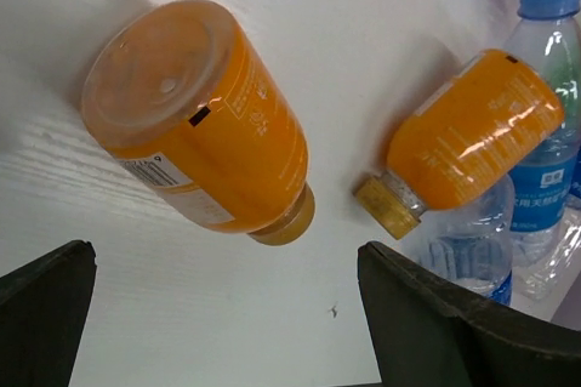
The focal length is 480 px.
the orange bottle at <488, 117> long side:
11.4 centimeters
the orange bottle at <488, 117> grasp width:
5.9 centimeters
